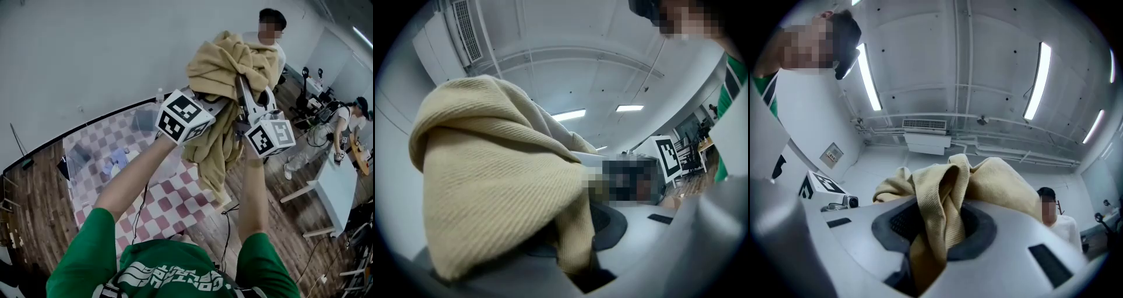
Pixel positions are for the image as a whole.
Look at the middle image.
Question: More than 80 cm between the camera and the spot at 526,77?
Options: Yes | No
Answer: Yes

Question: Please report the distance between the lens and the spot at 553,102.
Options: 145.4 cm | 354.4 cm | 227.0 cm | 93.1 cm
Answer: 227.0 cm

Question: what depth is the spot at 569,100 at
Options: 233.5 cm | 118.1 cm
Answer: 233.5 cm

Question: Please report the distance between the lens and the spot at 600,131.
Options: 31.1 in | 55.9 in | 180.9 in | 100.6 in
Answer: 180.9 in

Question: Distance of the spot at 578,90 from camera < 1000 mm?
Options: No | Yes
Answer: No

